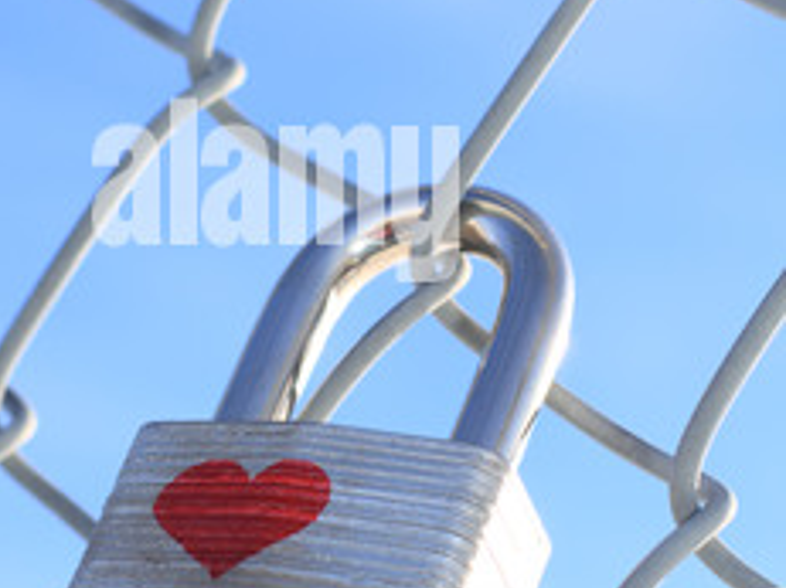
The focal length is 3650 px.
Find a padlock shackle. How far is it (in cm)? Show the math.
Pixel: (386, 249)
Endpoints: (253, 334), (573, 300)
Apparent size = sqrt((573 - 253)^2 + (334 - 300)^2) = 322 px
Real size ≈ 3.4 cm
Depth = focal length * real size / apparent size = 3650 * 3.4 / 322 = 38.5 cm
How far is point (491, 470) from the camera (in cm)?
35.6
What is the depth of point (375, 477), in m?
0.35
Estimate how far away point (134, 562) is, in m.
0.36
